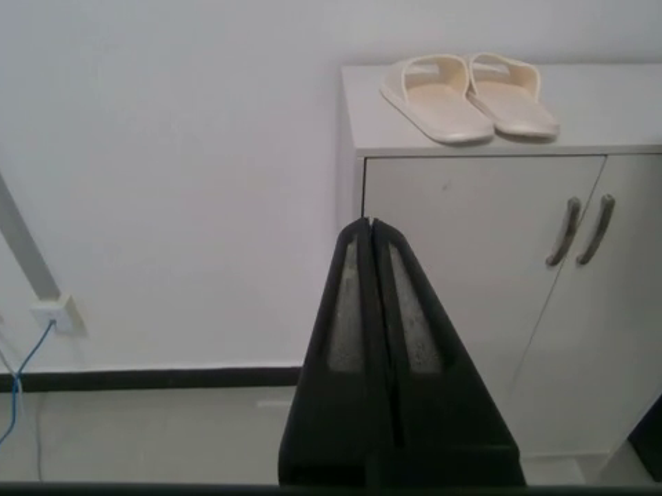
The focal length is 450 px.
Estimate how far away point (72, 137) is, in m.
0.58
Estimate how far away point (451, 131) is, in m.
0.36
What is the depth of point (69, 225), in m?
0.66
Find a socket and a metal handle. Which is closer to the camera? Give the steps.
Socket: pixel (57, 310), depth ≈ 72.9 cm
Metal handle: pixel (606, 212), depth ≈ 40.8 cm
Depths: 40.8 < 72.9
Answer: metal handle
